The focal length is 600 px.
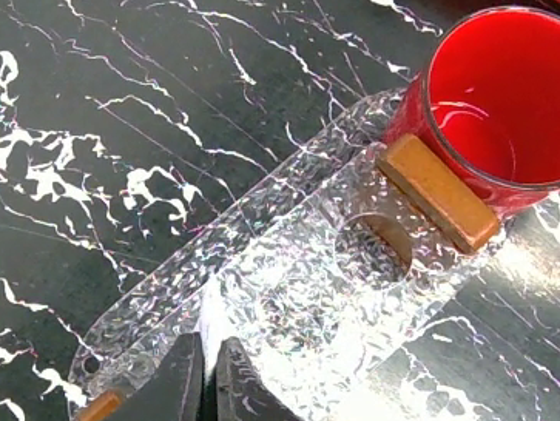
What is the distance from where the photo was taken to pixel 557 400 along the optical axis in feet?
1.095

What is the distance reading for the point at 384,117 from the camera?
370mm

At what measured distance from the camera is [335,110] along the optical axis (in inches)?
14.57

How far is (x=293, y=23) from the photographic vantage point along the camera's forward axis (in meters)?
0.385

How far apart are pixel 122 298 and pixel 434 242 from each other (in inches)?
6.43

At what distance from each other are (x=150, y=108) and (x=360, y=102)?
0.406 ft

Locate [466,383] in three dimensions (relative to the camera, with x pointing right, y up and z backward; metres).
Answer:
(0.101, -0.094, -0.330)

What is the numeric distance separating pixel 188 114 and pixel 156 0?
79mm

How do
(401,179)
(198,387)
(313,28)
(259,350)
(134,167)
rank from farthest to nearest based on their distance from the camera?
(313,28)
(134,167)
(401,179)
(259,350)
(198,387)

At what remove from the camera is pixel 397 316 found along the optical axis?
26.5 centimetres

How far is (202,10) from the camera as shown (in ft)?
1.248

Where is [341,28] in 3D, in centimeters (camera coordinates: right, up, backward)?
(3.6, 11.0, -38.7)

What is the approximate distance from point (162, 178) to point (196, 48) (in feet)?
0.279

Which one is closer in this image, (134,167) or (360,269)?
(360,269)

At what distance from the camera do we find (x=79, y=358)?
307 mm

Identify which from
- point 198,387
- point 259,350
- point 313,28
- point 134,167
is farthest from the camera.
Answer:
point 313,28

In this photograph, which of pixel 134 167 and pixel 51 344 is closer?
pixel 51 344

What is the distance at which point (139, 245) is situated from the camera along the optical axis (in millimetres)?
331

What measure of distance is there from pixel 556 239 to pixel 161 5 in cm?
27.3

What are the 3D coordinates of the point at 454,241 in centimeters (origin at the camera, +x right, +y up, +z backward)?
(7.5, -1.4, -27.2)

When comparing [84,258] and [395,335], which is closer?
[395,335]

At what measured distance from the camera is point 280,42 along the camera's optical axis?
379mm

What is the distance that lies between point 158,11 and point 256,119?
0.305 ft
